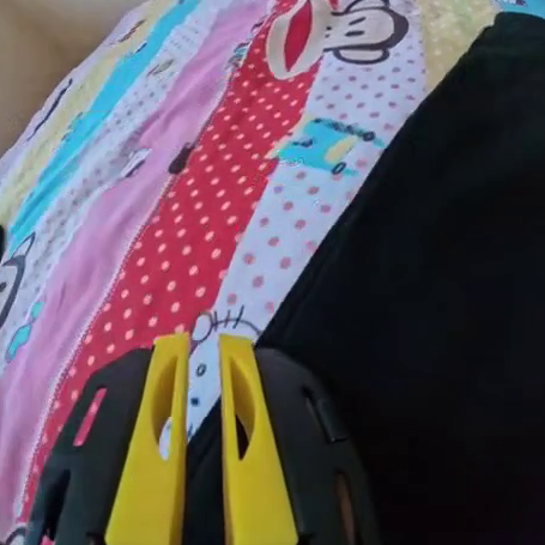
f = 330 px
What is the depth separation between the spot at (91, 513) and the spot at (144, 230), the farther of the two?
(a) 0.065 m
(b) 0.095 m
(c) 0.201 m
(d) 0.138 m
c
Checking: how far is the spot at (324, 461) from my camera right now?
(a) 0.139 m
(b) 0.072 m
b
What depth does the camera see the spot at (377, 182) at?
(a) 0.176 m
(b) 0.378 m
a
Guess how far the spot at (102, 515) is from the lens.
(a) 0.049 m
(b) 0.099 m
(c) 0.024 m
a
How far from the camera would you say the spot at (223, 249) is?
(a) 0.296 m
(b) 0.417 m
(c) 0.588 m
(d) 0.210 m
d
